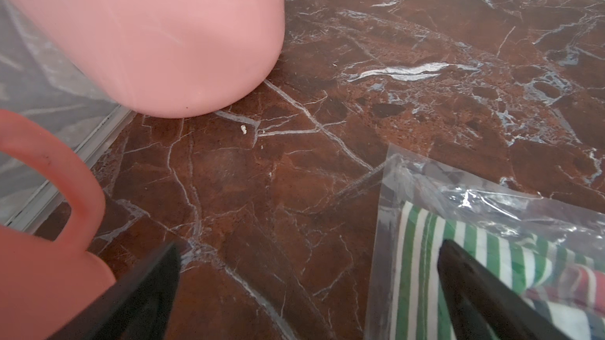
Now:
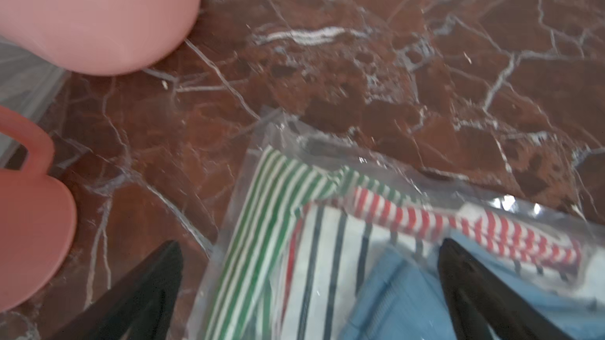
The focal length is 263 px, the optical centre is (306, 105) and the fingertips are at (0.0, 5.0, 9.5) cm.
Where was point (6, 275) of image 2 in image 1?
out of view
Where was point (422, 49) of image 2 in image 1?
[553, 81]
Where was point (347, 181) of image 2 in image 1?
[560, 260]
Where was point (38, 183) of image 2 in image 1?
[75, 262]
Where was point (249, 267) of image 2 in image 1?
out of view
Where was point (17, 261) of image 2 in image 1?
out of view
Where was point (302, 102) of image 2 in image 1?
[422, 146]
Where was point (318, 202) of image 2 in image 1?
[533, 294]
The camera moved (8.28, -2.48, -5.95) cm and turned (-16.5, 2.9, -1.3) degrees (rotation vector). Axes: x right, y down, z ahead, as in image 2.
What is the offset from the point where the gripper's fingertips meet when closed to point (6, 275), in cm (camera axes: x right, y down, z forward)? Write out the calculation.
In image 1: out of view, so can't triangulate
Depth ≈ 18.1 cm
Right of the camera ≈ -20.7 cm
Down from the camera ≈ 11.0 cm
From the fingertips = (right, down, depth) − fingertips = (-20.7, 11.0, 18.1) − (0.0, 5.0, 9.5) = (-20.7, 6.0, 8.6) cm
Would the fingertips close on that exact spot? no
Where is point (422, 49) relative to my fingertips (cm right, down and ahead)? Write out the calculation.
In image 1: (553, 81)
Lens distortion: small
With the camera's turn undone = (553, 81) rotated by (16.5, -2.9, 1.3) degrees = (545, 9)
Shift in x = 545 − 422 = 123 px
Pixels from centre = 545 − 306 = 239 px
Depth = (focal length × move right − pixels from centre × move ahead) ÷ shift = (263 × 8.28 − 239 × (-5.95)) ÷ 123 = (2177.64 − (-1422.05)) ÷ 123 = 3599.69 ÷ 123 = 29.3 cm
Right of the camera ≈ 12.9 cm
Down from the camera ≈ -5.9 cm
From the fingertips = (right, down, depth) − fingertips = (12.9, -5.9, 29.3) − (0.0, 5.0, 9.5) = (12.9, -10.9, 19.8) cm
Would the fingertips close on that exact spot? no
